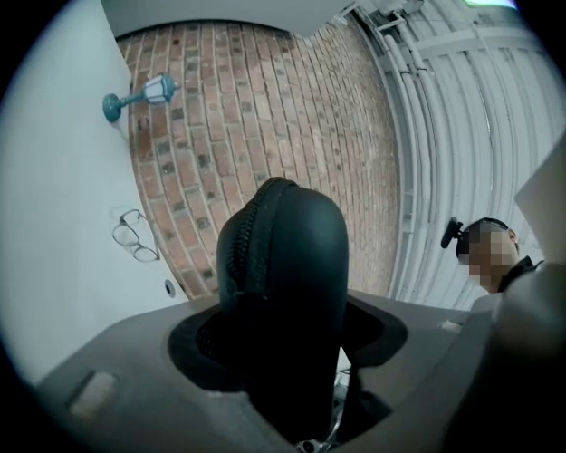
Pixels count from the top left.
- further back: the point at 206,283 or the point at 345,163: the point at 345,163
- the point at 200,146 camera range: 0.353 meters
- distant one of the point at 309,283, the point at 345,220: the point at 345,220
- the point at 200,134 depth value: 0.343 meters
